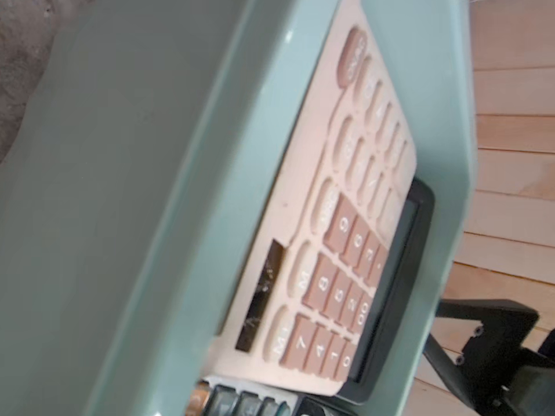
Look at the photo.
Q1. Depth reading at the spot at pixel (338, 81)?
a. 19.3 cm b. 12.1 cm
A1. b.

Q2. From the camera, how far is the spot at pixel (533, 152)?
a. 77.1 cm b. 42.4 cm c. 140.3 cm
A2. a.

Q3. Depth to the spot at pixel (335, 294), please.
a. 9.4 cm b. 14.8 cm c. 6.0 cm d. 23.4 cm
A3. b.

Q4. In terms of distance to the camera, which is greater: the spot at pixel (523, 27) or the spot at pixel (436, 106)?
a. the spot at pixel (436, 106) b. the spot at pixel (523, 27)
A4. b.

